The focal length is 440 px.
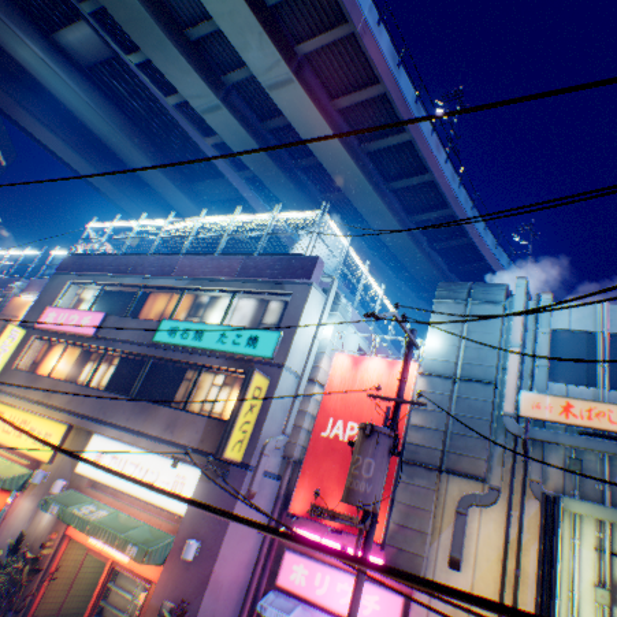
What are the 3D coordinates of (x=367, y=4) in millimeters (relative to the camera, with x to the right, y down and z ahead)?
(2874, -14861, 19821)

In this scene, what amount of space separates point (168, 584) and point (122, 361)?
29.8ft

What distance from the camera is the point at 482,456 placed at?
37.5ft

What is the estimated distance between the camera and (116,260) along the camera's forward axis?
21.8 m

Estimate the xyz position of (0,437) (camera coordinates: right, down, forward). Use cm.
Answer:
(-1234, 504, 1942)

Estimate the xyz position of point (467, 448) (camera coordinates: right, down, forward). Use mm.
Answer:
(4233, 3632, 11695)

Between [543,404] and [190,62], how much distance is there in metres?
23.0

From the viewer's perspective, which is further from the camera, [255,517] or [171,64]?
[171,64]

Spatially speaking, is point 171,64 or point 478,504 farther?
point 171,64

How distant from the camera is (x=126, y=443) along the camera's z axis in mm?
15889

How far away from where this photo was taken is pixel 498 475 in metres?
11.3

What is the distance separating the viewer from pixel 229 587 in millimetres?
12734

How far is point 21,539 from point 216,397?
23.9 ft

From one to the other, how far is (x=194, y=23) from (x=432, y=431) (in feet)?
73.9

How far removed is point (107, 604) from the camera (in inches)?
659

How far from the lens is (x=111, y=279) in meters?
21.2

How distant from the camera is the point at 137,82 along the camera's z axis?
29513 millimetres

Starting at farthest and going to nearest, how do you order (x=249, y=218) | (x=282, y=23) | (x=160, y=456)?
(x=282, y=23) > (x=249, y=218) > (x=160, y=456)

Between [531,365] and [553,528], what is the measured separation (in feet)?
14.0

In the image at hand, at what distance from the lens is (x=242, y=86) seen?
24.7 metres

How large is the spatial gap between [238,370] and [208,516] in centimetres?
425

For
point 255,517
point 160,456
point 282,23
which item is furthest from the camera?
point 282,23
